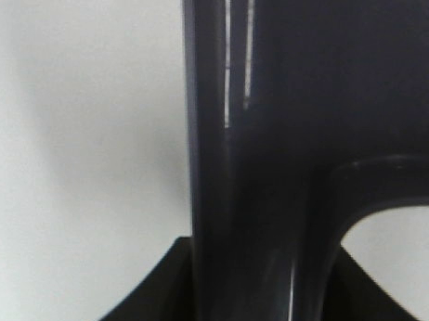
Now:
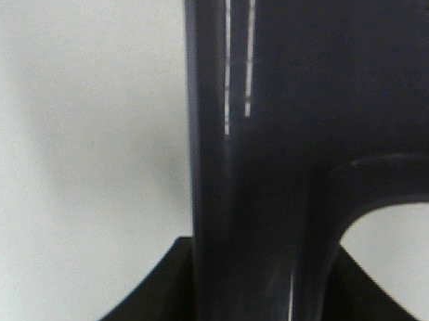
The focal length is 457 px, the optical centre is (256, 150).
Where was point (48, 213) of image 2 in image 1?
[58, 208]
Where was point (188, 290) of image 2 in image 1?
on the gripper
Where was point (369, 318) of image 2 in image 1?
on the gripper
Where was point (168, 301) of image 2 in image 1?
on the gripper
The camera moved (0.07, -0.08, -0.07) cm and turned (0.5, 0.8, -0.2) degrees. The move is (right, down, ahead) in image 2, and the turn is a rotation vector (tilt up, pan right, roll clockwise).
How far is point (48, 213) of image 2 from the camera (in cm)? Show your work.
In image 1: (58, 208)
Lens distortion: small
Without the rotation = (58, 208) rotated by (-0.5, -0.8, 0.2) degrees = (50, 212)
Parallax in x = 50 - 48 = 2 px, too small to triangulate
Estimated depth ≈ 15.1 cm
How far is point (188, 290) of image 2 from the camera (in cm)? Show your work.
In image 1: it moves with the camera, so can't triangulate
Estimated depth ≈ 9.8 cm
